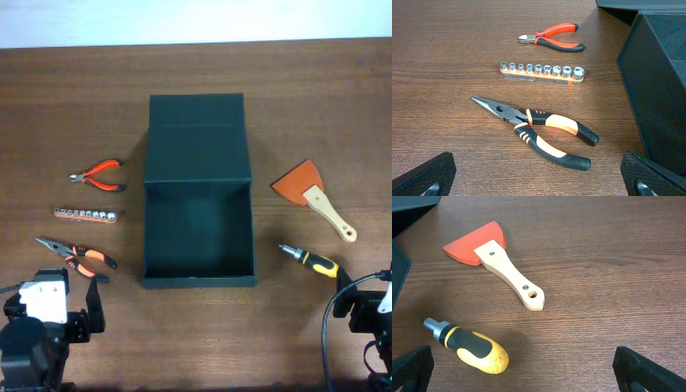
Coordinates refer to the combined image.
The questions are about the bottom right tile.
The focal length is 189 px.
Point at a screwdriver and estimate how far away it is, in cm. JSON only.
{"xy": [473, 345], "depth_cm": 17.4}
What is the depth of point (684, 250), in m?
0.255
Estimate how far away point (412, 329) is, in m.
0.224
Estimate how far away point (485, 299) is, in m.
0.239
